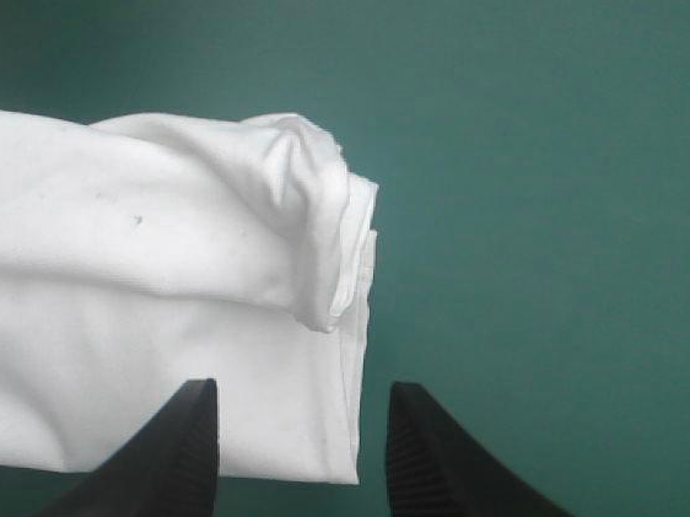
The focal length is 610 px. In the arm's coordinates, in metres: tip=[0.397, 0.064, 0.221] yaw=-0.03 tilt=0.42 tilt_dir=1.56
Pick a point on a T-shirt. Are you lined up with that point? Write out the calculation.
T-shirt: at (90, 307)
Going straight down, the gripper lands at: (300, 360)
Error right in the picture: about -0.079 m
Error up in the picture: about 0.020 m
Picture right, in the arm's axes = (cos(yaw), sin(yaw)) = (cos(-0.03), sin(-0.03)) = (1.000, -0.030)
Picture up, in the arm's axes = (-sin(yaw), cos(yaw)) = (0.030, 1.000)
Move = error right * picture right + error up * picture up = -0.079 * (1.000, -0.030) + 0.020 * (0.030, 1.000) = (-0.078, 0.022) m
Goal = tip + move = (0.397, 0.064) + (-0.078, 0.022) = (0.319, 0.086) m
Distance to move = sqrt((-0.078)^2 + 0.022^2) = 0.081 m
Lined up (within 0.02 m)? 0.081 >= 0.02, so no
